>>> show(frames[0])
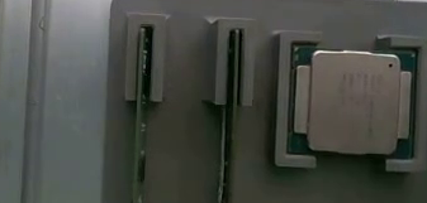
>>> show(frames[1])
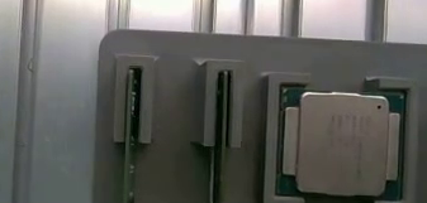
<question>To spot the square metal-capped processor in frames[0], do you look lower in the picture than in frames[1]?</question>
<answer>No.</answer>
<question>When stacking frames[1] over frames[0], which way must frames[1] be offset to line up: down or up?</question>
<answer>Up.</answer>
